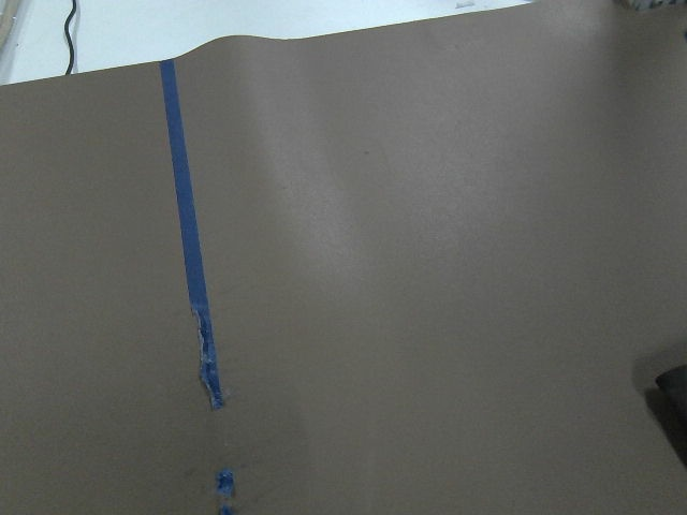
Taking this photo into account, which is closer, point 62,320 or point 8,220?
point 62,320

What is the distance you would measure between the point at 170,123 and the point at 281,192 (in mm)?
96

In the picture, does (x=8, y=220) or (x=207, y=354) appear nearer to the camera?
(x=207, y=354)

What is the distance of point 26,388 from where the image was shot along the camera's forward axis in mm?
261

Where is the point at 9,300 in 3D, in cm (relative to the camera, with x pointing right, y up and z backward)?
(-19.0, -2.3, -28.2)

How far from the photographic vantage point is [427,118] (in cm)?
34.9

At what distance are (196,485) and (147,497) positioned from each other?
0.078ft

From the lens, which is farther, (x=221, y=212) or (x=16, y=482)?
(x=221, y=212)

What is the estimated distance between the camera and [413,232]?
308 millimetres

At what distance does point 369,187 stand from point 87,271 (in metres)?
0.18

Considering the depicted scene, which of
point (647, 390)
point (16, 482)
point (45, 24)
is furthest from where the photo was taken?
point (45, 24)

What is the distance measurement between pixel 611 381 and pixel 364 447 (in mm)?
139

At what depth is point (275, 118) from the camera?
0.34 metres

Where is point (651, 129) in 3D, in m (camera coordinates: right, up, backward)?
(0.216, 0.092, -0.350)

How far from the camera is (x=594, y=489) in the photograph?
24.6 centimetres

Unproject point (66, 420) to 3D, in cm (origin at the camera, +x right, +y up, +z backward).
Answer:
(-14.2, -8.2, -25.4)

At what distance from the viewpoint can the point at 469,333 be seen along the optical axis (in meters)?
0.28

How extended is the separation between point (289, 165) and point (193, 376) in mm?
145

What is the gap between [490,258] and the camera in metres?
0.30

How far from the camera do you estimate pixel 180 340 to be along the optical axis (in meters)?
0.27

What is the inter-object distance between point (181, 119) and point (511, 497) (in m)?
0.30

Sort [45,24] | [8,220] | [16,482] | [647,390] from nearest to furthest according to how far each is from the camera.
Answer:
[16,482] → [647,390] → [8,220] → [45,24]

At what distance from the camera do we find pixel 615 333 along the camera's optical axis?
28.2 centimetres
